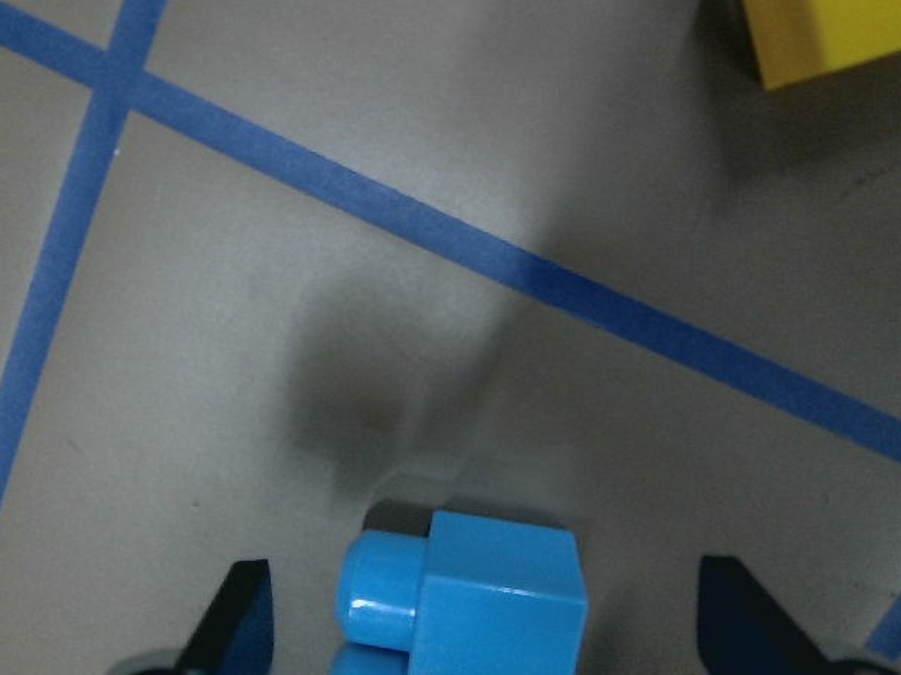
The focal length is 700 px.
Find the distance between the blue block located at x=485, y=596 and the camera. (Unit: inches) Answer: 5.6
